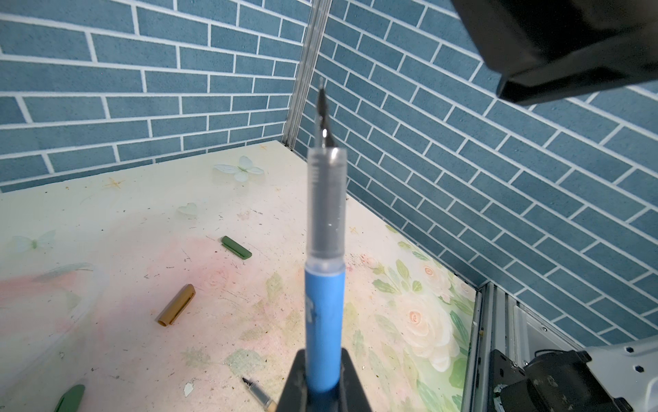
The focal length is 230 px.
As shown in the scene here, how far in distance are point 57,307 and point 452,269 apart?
0.80 metres

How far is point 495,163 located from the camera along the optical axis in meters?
0.51

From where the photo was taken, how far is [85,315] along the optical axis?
27.9 centimetres

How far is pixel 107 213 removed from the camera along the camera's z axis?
381mm

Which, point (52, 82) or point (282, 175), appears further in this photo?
point (282, 175)

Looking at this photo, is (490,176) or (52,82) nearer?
(52,82)

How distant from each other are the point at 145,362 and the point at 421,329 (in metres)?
0.43

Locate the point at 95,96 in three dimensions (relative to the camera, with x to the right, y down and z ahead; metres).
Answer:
(-0.359, -0.193, 0.369)

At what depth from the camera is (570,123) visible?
0.43m

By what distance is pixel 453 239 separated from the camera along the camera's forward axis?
63.0 centimetres

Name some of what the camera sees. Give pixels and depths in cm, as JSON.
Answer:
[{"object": "green cap", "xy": [236, 248], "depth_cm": 41.0}, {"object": "blue pen", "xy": [325, 321], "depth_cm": 6.6}, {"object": "tan cap", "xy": [177, 305], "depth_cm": 31.3}]

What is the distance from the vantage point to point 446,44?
484 millimetres

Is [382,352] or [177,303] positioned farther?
[382,352]

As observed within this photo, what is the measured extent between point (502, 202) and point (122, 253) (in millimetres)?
748

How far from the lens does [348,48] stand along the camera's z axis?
59.7cm

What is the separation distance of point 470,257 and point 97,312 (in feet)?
2.50

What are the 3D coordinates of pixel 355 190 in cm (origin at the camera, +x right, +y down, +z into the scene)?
(11.4, -10.4, 74.9)

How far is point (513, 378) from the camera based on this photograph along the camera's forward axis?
420mm
